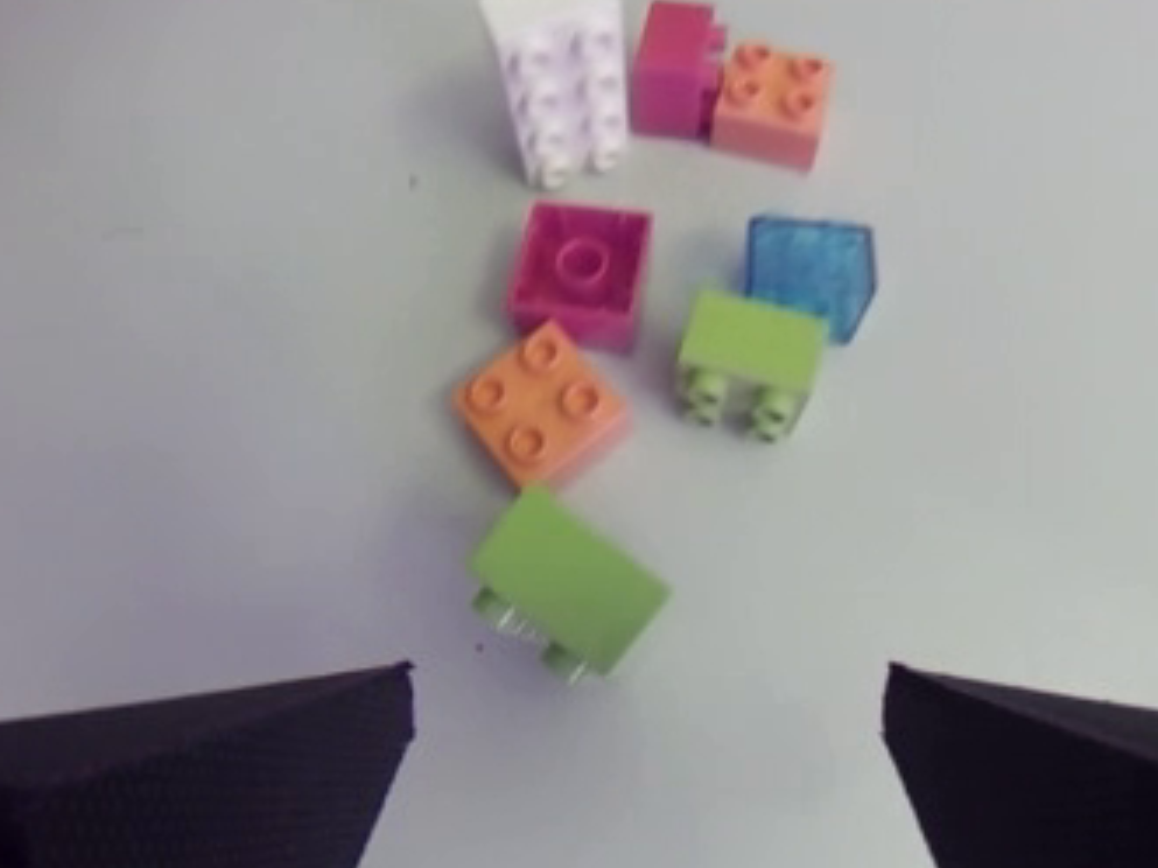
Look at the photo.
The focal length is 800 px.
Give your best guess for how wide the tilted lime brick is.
2.2cm
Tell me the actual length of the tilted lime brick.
3.1cm
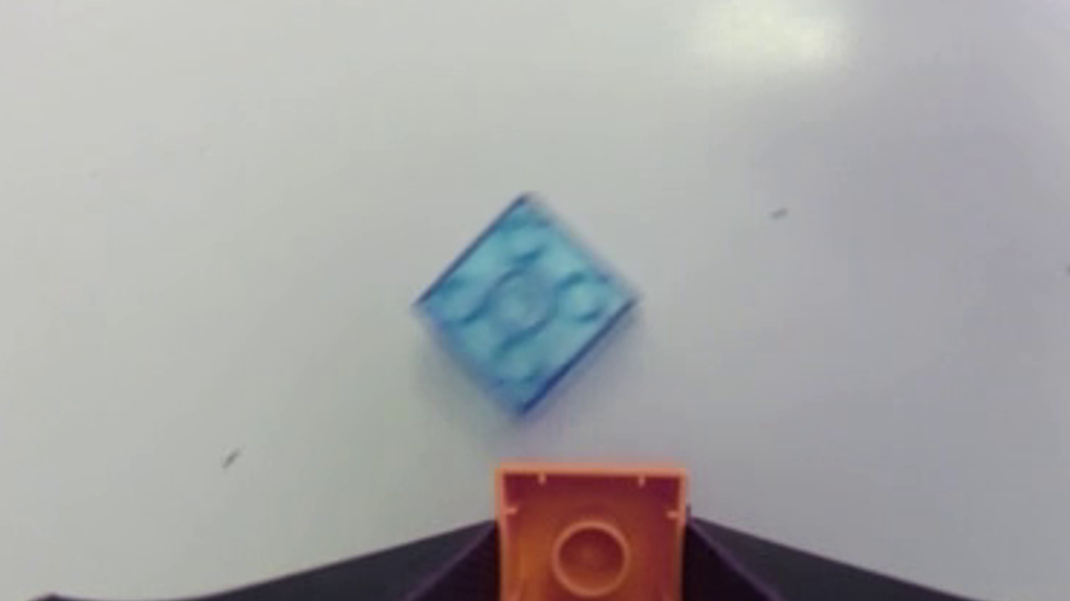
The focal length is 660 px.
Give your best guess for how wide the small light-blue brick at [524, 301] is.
3.3cm
